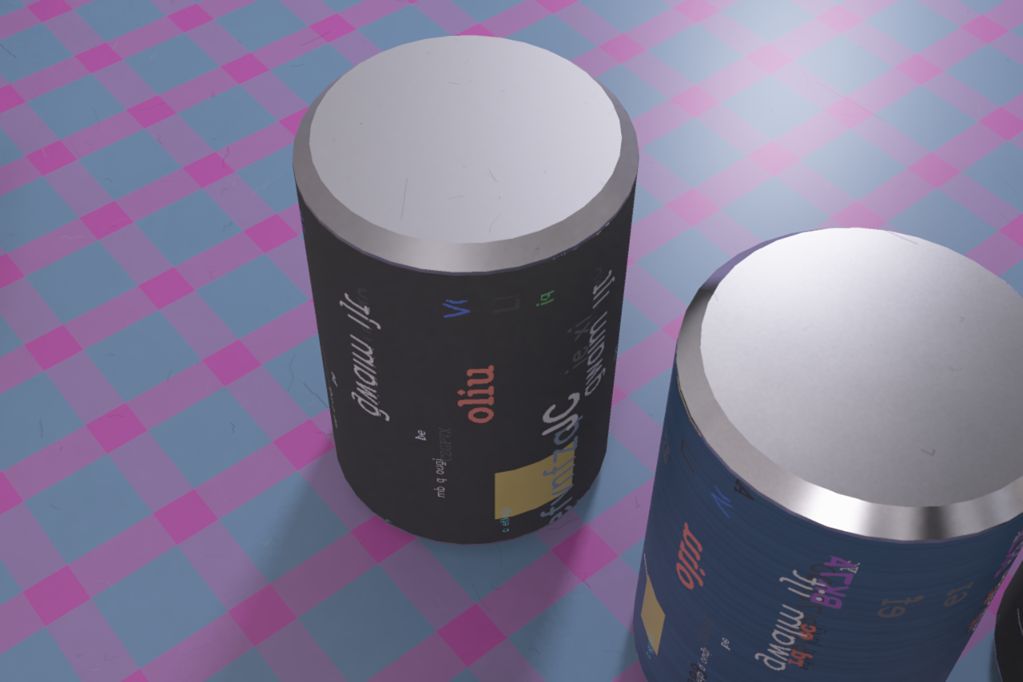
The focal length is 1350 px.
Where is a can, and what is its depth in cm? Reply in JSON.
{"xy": [467, 279], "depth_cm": 26.8}
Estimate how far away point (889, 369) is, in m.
0.246
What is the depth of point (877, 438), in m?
0.236
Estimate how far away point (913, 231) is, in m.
0.424
